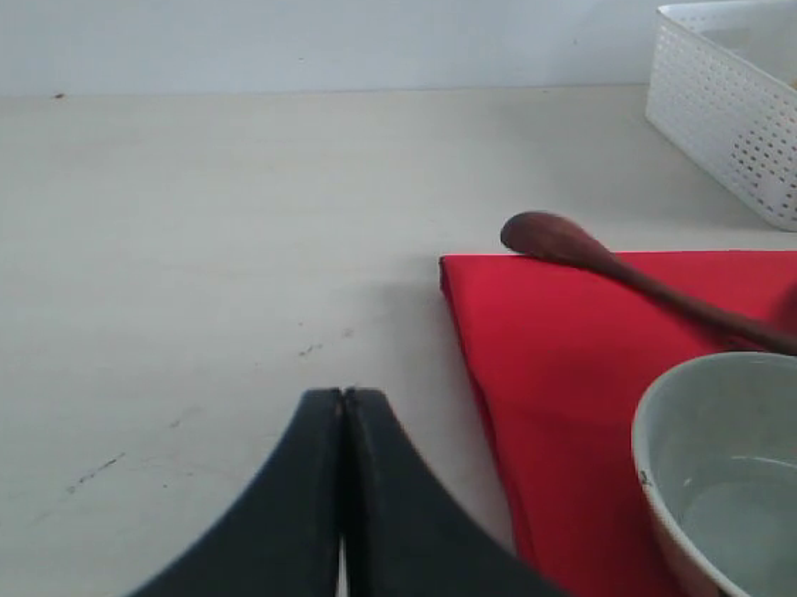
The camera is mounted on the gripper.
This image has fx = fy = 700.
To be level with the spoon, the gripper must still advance 29 cm.
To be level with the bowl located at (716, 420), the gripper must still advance 15 cm.
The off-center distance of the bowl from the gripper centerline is 16 cm right.
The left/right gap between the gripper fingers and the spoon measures 12 cm right.
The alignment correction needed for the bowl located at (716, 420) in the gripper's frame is 16 cm right and 10 cm down.
